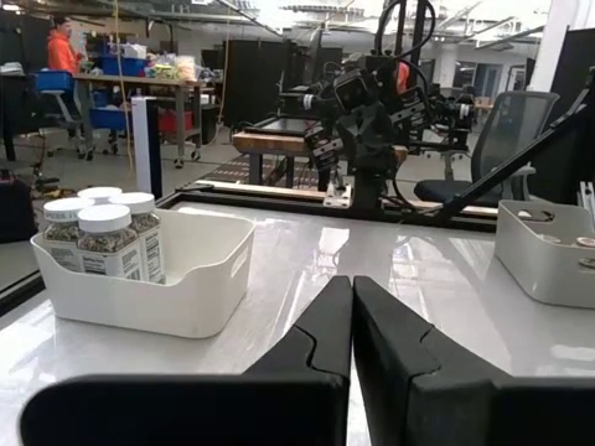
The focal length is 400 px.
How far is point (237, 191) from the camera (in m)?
0.833
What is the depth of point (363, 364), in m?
0.086
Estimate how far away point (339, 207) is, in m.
0.751
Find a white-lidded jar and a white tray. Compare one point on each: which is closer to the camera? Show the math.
White-lidded jar: at (62, 233), depth ≈ 37.9 cm
White tray: at (539, 260), depth ≈ 49.5 cm
Compare the depths: 37.9 < 49.5
Closer: white-lidded jar
